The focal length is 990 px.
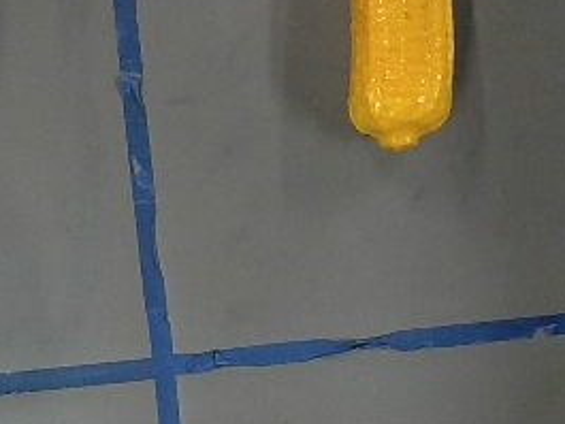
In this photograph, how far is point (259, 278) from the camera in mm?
453

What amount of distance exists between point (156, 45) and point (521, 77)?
0.17m

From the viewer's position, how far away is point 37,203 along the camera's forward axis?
1.436 feet

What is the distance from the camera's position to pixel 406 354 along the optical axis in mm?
463

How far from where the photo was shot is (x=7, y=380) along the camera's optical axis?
435mm

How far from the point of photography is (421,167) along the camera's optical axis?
0.46 m

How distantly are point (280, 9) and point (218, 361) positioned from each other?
161 millimetres

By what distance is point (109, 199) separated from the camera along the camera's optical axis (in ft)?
1.45

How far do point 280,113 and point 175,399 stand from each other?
0.454 ft

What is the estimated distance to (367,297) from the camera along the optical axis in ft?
1.51

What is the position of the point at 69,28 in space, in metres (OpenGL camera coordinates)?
(-0.095, 0.082, -0.440)

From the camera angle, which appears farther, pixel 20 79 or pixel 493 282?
pixel 493 282

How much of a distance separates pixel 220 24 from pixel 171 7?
2.3 cm

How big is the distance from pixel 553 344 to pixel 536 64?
0.418 feet

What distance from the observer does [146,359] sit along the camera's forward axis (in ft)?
1.46

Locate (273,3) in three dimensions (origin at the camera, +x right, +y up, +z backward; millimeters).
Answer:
(-5, 93, -453)

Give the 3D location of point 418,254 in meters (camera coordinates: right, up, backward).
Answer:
(0.062, -0.020, -0.464)

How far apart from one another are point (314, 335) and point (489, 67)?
0.14 m

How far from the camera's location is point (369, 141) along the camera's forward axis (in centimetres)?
46.0

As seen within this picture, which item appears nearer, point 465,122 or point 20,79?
point 20,79
